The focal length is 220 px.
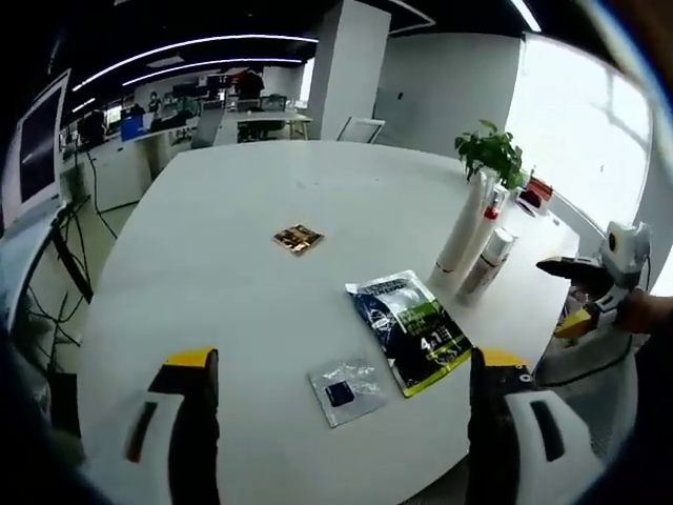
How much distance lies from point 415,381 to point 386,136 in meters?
3.677

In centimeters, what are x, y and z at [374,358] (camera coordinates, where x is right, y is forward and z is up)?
(3.6, 21.5, -11.4)

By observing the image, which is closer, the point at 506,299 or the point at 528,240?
the point at 506,299

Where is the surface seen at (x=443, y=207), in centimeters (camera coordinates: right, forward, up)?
(28.9, 57.1, 12.3)

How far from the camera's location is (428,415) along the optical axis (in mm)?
165

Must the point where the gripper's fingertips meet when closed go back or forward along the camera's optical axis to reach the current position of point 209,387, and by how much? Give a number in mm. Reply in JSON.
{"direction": "back", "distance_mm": 59}

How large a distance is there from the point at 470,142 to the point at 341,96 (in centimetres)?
217.2

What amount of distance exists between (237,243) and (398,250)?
0.269 metres

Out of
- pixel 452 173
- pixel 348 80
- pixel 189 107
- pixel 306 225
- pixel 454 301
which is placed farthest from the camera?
pixel 189 107

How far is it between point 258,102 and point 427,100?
2.638 meters

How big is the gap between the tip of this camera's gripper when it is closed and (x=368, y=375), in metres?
0.111

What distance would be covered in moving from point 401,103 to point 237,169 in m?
3.205

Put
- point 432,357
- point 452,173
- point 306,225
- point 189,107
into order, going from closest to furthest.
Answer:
point 432,357
point 306,225
point 452,173
point 189,107

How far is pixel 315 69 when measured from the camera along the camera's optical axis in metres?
2.282

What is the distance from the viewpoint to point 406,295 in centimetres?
28.9

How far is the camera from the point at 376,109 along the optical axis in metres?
3.184

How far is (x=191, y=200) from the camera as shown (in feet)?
1.380

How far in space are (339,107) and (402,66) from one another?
1446 millimetres

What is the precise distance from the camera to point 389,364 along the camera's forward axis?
209 mm

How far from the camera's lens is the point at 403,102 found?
2.717m

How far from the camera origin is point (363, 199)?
20.49 inches

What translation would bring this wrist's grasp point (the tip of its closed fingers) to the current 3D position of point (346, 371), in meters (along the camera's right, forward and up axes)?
(0.008, 0.075, -0.070)

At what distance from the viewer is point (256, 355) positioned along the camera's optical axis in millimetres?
198

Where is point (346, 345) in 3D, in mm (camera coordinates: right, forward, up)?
(6, 224, -101)

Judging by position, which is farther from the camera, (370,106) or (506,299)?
(370,106)

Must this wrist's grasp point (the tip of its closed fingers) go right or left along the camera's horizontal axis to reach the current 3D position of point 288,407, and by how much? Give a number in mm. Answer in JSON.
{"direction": "left", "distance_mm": 45}

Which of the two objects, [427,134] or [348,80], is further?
[427,134]
